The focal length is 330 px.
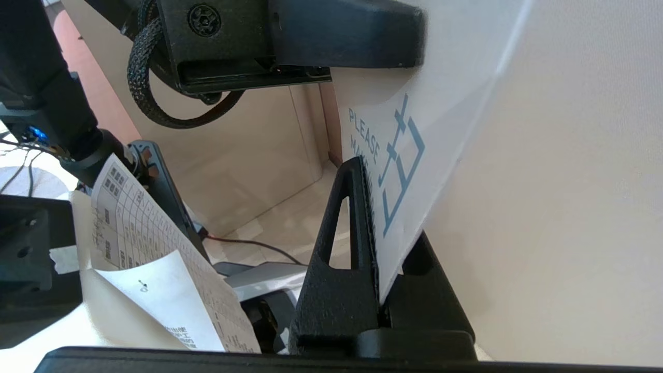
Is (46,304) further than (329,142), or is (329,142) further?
(329,142)

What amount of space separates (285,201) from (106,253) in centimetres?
95.0

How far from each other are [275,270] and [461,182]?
17.75 inches

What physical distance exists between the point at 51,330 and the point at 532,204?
46.9cm

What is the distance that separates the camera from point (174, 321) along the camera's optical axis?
0.700 ft

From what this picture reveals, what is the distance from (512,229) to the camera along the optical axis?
0.478 metres

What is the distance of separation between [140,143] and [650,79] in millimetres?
667

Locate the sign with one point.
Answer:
(446, 103)

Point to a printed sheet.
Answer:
[156, 259]

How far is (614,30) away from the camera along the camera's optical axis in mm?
241

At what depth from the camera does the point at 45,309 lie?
0.161m

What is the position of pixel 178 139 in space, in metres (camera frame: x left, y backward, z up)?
(0.363, -0.789, 0.121)

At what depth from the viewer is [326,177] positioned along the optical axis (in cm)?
120.6

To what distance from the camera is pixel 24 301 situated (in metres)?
0.160

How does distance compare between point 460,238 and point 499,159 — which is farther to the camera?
point 460,238

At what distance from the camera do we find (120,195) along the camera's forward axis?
0.276 meters

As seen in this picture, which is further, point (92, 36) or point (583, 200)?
point (92, 36)

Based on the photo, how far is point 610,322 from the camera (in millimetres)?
421

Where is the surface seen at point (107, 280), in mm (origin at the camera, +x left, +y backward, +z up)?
(132, -195, -54)
